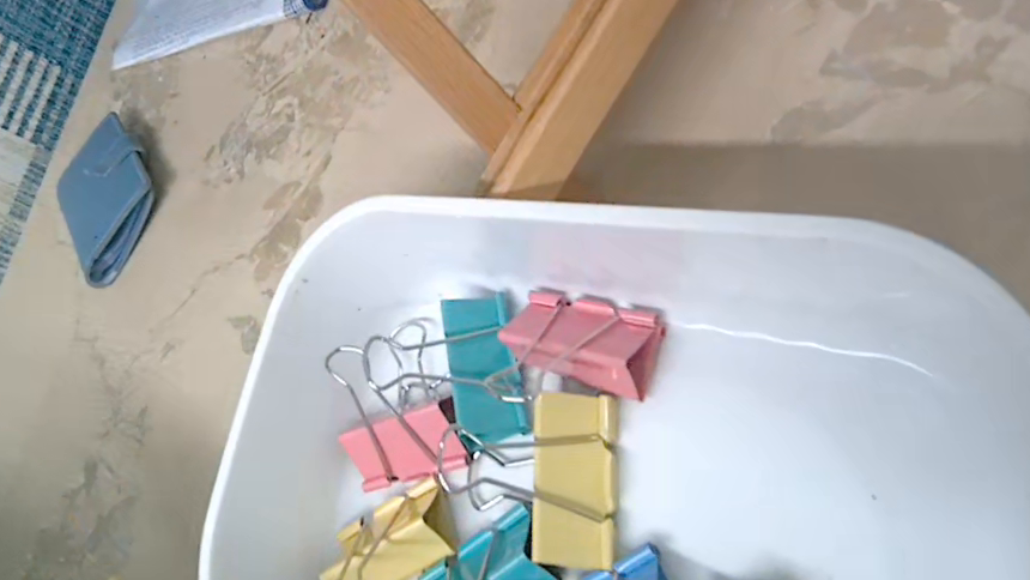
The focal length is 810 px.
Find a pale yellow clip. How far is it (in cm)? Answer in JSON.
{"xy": [401, 538], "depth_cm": 29.6}
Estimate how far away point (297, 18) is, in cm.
50.1
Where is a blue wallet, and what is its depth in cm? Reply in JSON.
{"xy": [105, 179], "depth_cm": 54.6}
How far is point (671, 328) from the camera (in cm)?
27.7
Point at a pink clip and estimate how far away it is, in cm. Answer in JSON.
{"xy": [585, 338], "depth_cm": 27.8}
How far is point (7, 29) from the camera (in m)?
0.70
